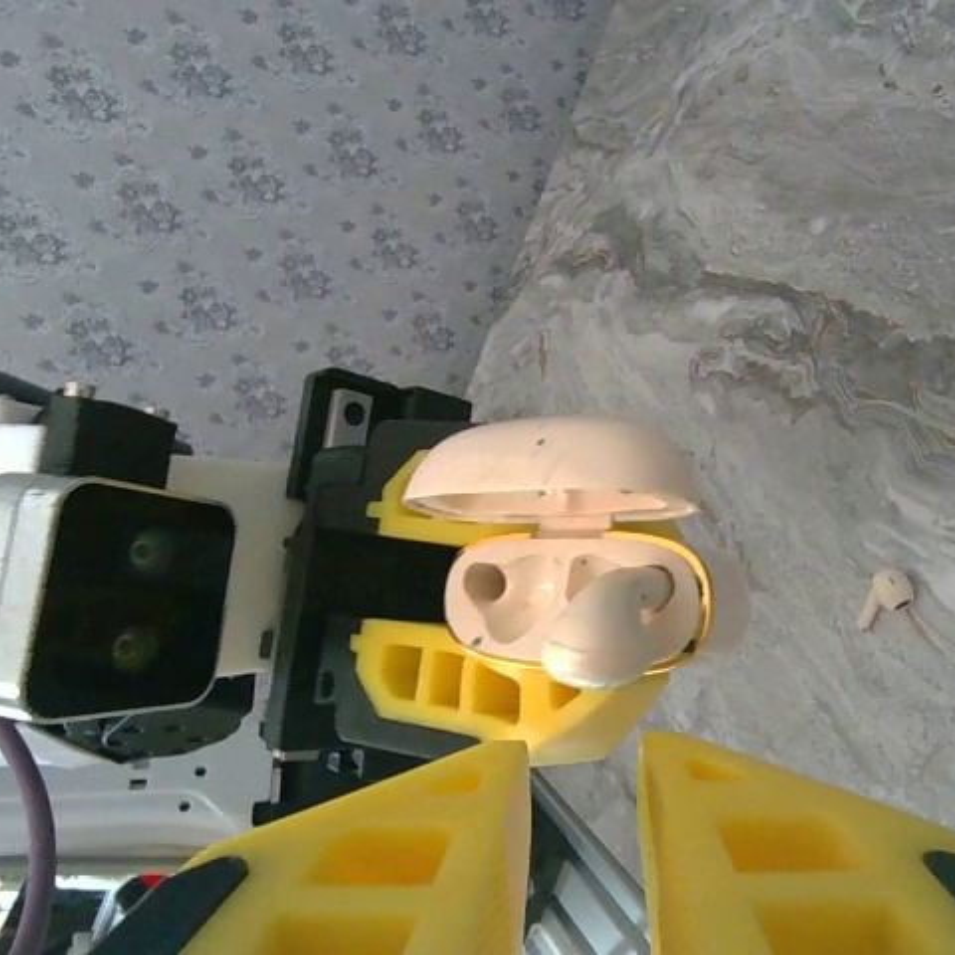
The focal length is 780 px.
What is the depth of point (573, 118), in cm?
72.0
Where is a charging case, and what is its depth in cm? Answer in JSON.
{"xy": [566, 478], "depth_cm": 12.0}
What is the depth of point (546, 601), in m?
0.133
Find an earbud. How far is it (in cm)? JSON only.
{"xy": [601, 645], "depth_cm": 11.3}
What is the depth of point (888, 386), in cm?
36.6
